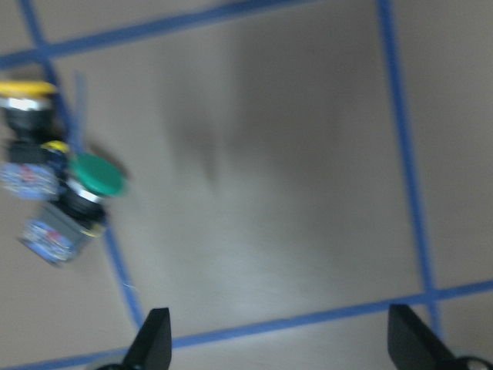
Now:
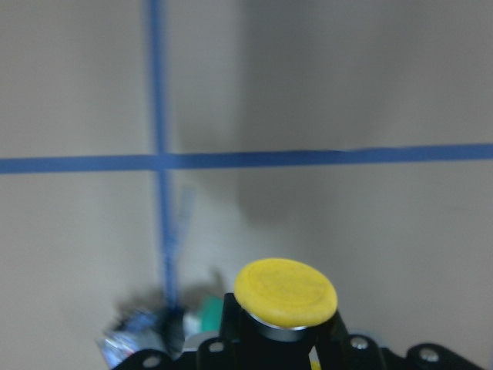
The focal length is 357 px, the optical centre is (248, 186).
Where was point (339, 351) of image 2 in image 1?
on the gripper
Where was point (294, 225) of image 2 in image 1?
[180, 115]
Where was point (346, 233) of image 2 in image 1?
[226, 114]
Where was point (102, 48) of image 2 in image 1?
out of view
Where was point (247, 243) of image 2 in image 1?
[144, 140]
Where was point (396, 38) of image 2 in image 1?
out of view
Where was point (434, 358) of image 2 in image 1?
on the gripper
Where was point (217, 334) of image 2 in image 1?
on the gripper
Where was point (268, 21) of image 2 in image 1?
out of view
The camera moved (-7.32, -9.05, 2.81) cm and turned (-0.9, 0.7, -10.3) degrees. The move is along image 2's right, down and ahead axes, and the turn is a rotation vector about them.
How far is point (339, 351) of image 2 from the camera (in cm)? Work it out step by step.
Match in image 1: it moves with the camera, so can't triangulate
Depth ~ 11.5 cm
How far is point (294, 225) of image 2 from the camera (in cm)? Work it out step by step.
Match in image 1: (180, 115)
Lens distortion: small
With the camera's turn undone = (180, 115) rotated by (0.9, -0.7, 10.3) degrees = (190, 98)
Shift in y = 98 - 225 = -127 px
Pixels from centre = 98 - 186 = -88 px
Depth = (focal length * move down - pixels from centre * move ahead) / shift = (357 * (-9.05) - (-88) * 2.81) / (-127) = (-3230.85 - (-247.28)) / (-127) = -2983.57 / (-127) = 23.5 cm
